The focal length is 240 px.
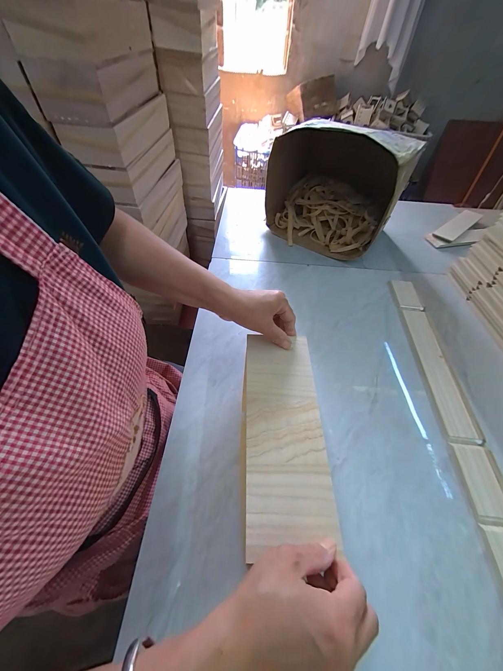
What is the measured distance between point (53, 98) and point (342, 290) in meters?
0.604

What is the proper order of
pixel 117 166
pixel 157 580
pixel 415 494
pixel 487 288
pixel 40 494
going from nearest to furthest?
pixel 40 494
pixel 157 580
pixel 415 494
pixel 117 166
pixel 487 288

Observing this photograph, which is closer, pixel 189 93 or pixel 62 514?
pixel 62 514

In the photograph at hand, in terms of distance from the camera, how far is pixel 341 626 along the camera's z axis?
17.2cm

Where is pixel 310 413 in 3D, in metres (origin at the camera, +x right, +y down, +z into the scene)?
(0.081, 0.106, 0.333)

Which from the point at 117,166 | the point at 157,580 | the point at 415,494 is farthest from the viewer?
the point at 117,166

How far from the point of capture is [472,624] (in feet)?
0.868

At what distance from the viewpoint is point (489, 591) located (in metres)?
0.280

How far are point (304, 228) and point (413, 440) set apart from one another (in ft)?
1.875

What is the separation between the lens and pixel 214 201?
803 mm

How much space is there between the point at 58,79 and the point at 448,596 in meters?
0.826

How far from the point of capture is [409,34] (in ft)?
4.684

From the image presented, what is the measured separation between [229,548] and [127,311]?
0.980 feet

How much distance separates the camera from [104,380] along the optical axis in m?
0.189

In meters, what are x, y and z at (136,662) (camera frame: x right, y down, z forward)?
(-0.081, 0.230, 0.172)

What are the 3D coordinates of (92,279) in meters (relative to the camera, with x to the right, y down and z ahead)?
(-0.129, -0.045, 0.198)

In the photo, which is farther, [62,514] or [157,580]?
[157,580]

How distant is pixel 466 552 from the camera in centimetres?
29.8

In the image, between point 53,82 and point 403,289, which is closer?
point 53,82

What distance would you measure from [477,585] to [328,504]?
0.203 meters

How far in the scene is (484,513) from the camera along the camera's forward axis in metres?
0.321

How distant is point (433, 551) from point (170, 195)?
0.837m

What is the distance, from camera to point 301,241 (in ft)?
2.274
